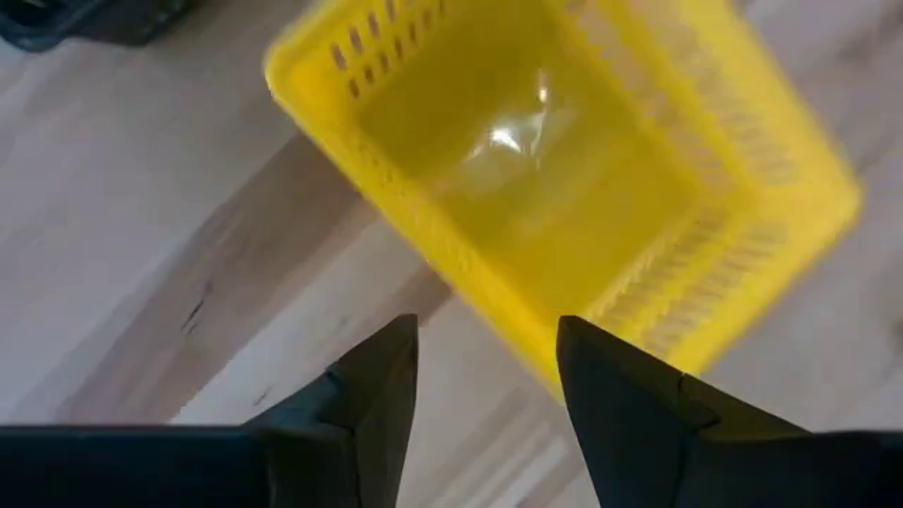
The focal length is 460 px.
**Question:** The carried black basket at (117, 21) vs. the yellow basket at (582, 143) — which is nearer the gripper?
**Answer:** The yellow basket

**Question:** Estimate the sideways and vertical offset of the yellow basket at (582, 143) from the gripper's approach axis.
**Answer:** 0.042 m right; 0.036 m up

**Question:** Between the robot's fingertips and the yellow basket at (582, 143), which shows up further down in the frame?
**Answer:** The robot's fingertips

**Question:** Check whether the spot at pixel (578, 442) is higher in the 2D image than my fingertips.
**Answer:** No

